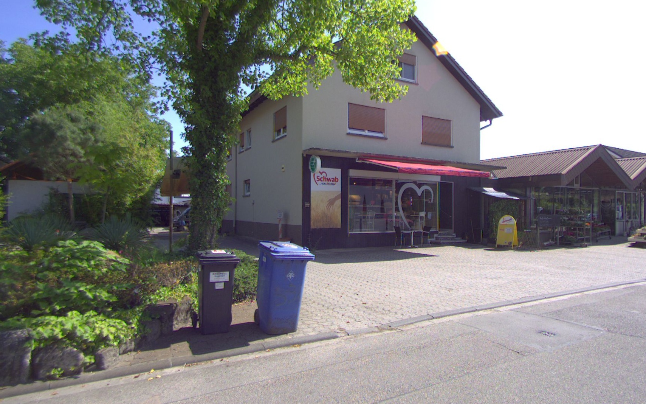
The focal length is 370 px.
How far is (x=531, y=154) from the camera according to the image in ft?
67.6

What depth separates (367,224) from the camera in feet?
55.0

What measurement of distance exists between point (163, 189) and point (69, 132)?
10534mm

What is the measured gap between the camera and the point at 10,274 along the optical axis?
4.23 metres

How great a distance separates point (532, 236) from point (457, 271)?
10.2m

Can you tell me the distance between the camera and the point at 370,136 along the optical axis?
15674 millimetres

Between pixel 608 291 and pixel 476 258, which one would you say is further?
pixel 476 258

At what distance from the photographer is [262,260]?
15.4 feet

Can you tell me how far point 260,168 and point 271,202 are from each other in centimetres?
219

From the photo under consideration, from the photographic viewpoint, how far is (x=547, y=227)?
62.3 feet

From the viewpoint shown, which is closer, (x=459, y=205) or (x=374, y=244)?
(x=374, y=244)

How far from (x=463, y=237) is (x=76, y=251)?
16.2 metres

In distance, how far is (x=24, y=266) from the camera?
414cm

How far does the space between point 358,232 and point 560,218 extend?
10.3 metres

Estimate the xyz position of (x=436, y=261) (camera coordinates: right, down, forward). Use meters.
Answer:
(3.50, 1.77, 11.54)

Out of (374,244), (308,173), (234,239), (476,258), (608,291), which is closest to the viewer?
(608,291)

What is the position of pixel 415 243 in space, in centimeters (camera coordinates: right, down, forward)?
(411, 174, 1646)

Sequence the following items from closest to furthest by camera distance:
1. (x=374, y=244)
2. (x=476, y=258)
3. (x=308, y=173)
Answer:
(x=476, y=258)
(x=308, y=173)
(x=374, y=244)

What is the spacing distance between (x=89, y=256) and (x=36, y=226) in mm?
1618

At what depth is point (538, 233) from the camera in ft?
60.9

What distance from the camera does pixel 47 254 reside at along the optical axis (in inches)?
191

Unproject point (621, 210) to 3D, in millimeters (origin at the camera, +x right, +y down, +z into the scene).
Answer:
(17669, 470, 22086)

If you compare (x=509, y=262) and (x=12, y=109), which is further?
(x=12, y=109)
